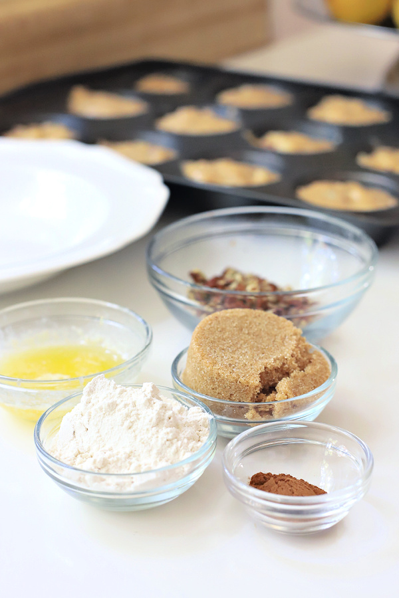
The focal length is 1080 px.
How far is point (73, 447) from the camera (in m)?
0.506
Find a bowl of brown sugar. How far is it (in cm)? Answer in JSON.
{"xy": [254, 370], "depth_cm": 53.8}
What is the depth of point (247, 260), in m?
0.729
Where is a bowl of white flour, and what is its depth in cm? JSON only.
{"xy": [125, 444], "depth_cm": 50.1}
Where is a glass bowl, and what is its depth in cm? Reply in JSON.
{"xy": [268, 256], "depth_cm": 72.6}
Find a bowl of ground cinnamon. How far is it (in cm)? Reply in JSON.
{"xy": [297, 474], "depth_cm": 52.1}
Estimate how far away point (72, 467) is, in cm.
48.9
